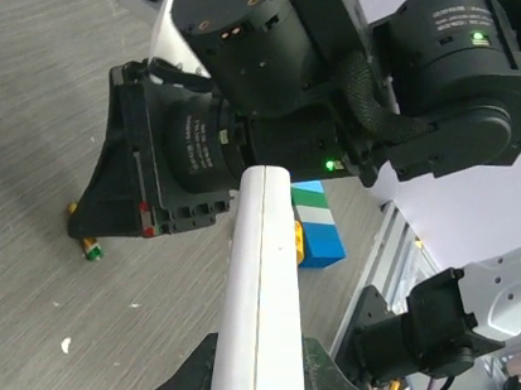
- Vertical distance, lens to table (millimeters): 312
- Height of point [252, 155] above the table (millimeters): 159
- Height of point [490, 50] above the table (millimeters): 279
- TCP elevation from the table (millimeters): 214
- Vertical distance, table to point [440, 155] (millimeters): 241
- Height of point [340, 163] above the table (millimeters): 199
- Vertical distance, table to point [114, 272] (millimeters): 0
